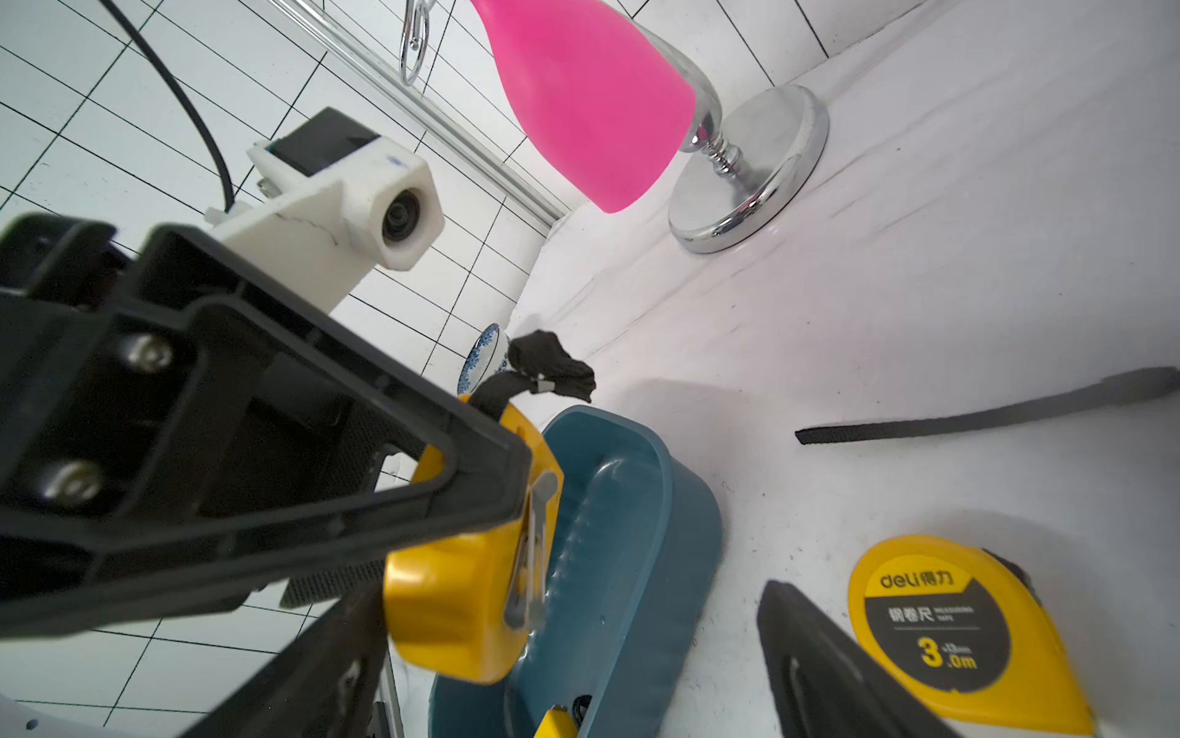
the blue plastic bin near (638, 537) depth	0.298 m.
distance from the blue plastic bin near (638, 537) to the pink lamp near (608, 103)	0.257 m.
